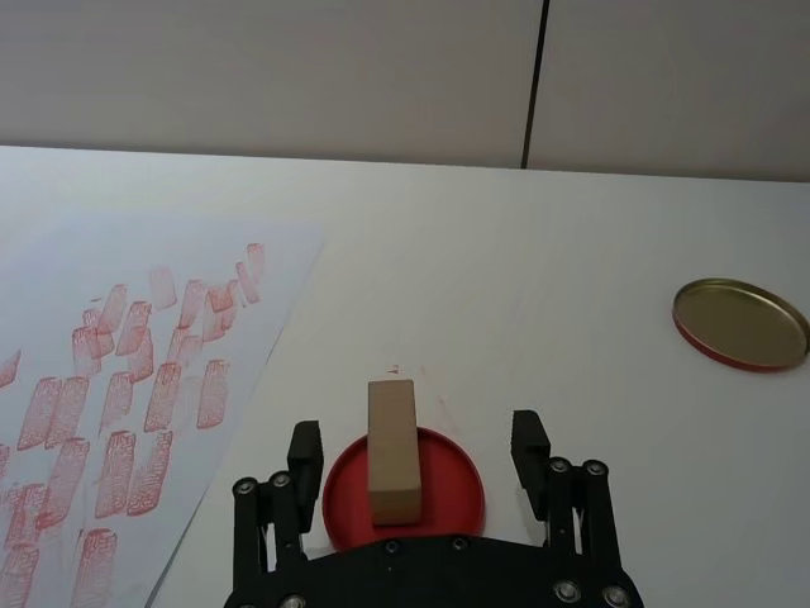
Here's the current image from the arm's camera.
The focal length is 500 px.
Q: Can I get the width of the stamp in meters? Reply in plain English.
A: It measures about 0.017 m.
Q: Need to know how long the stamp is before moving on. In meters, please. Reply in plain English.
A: Around 0.054 m long.
